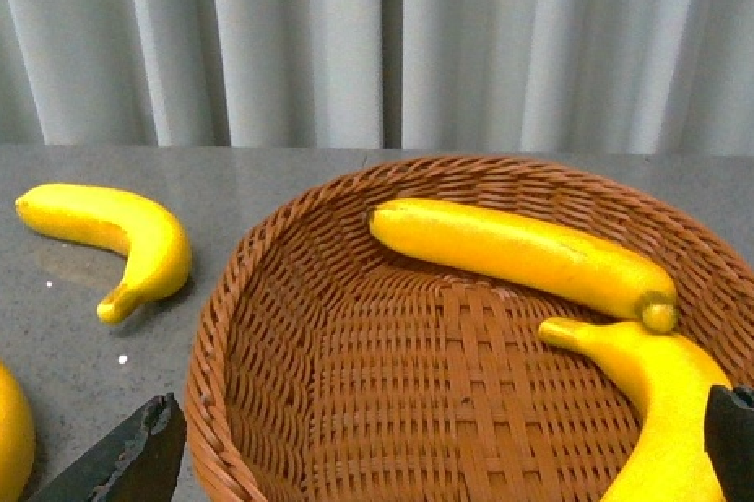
Determine whether the smooth bright-yellow banana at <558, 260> is down or up from the brown woven wicker basket at <398, 452> in the image.

Up.

I'm trying to figure out the layout here. Is the brown woven wicker basket at <398, 452> on the left or the right of the smooth bright-yellow banana in the photo?

Left.

Quick one: the smooth bright-yellow banana wider than 0.02 m? Answer yes or no.

Yes.

